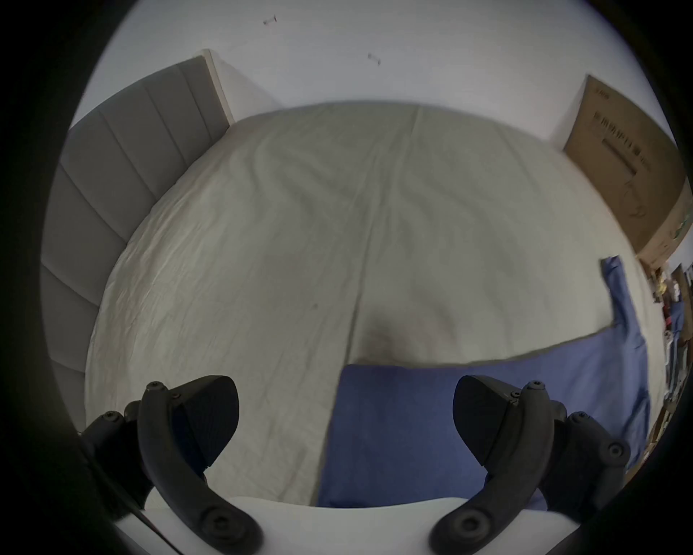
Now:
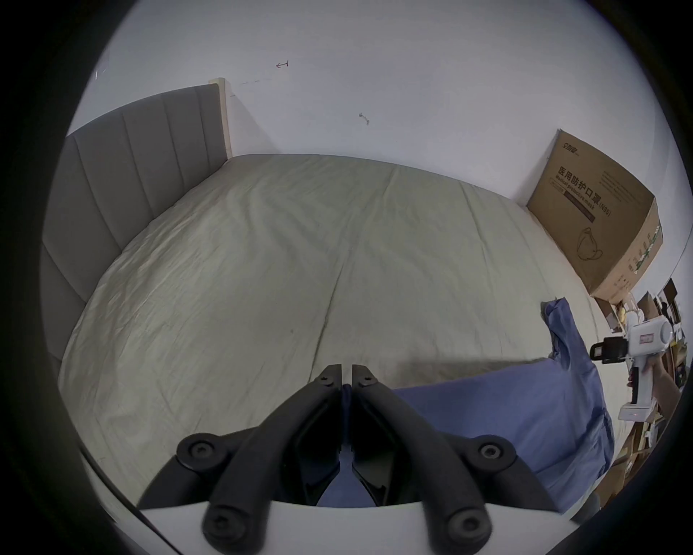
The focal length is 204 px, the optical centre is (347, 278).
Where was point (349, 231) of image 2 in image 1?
[378, 171]
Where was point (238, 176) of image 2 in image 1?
[241, 138]
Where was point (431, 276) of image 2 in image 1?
[486, 222]
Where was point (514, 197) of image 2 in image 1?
[551, 140]
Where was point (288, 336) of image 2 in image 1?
[311, 313]
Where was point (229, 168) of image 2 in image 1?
[232, 134]
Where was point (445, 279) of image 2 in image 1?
[503, 225]
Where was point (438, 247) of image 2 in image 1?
[487, 187]
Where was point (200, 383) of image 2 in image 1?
hidden
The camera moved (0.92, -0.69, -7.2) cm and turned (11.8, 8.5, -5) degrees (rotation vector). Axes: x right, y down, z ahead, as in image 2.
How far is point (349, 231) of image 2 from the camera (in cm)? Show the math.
In image 1: (378, 171)
Lens distortion: too large to triangulate
Estimated depth ≈ 39.1 cm
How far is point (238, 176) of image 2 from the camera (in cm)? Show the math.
In image 1: (241, 138)
Lens distortion: too large to triangulate
Estimated depth ≈ 55.9 cm
